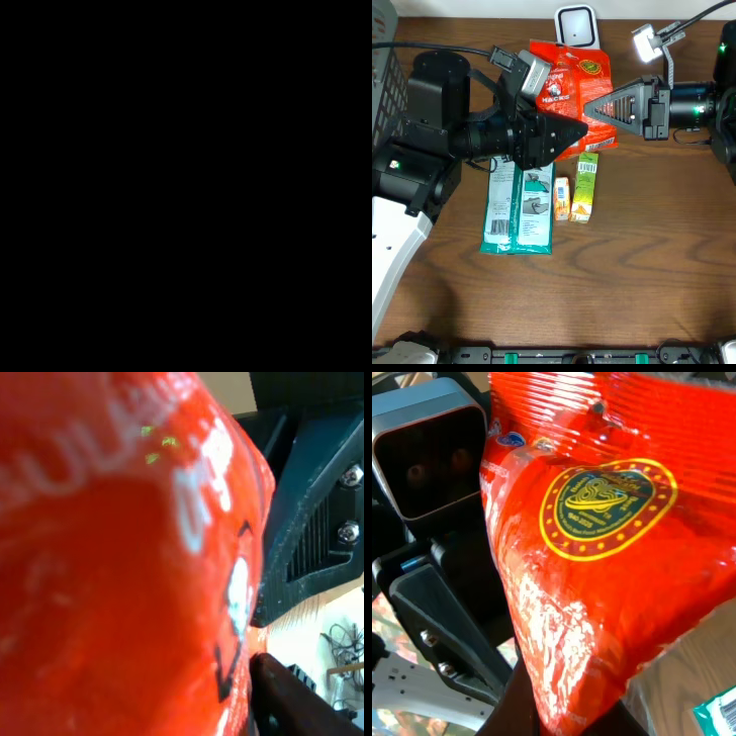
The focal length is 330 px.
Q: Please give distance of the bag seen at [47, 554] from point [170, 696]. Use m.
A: 0.036
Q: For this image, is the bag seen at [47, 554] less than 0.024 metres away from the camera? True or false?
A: false
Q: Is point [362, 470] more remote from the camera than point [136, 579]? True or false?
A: true
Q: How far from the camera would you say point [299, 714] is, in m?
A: 0.063
